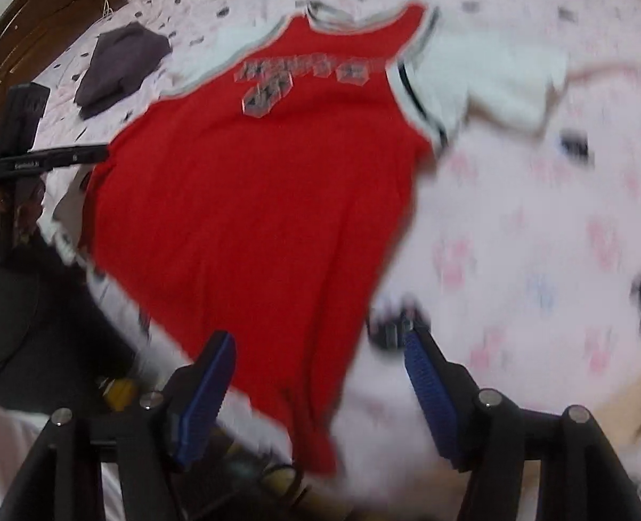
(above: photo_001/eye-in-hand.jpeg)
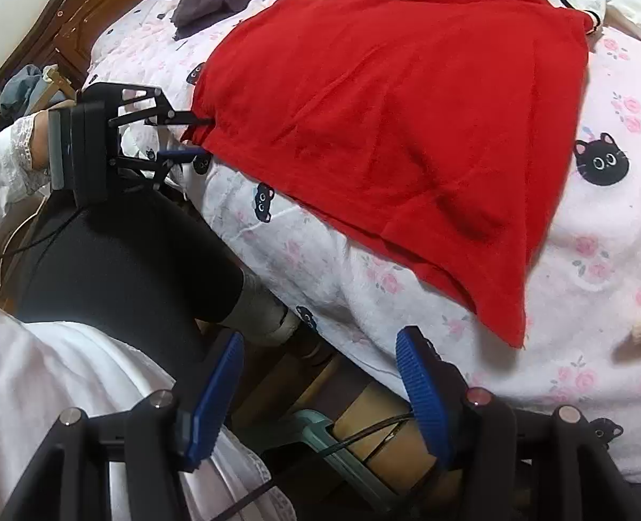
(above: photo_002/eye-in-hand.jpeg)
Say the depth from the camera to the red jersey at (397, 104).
17.1 cm
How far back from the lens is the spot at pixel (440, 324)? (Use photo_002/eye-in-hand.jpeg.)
18.0 cm
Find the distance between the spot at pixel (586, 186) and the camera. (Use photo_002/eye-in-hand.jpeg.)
11.4 cm
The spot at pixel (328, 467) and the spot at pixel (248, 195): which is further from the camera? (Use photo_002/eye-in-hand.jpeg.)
The spot at pixel (328, 467)
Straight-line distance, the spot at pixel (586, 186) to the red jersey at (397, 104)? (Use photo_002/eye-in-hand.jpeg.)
11.4 cm
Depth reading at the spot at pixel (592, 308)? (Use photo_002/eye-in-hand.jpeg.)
11.1 cm
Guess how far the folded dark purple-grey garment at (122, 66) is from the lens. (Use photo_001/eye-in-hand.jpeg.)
44.1 cm
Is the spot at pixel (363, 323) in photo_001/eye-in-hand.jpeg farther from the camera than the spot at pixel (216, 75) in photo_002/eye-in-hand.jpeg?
No
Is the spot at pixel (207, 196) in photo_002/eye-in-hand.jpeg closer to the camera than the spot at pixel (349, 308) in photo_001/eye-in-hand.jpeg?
No
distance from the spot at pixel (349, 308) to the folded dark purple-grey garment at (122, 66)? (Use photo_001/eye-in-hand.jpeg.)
59.5 cm
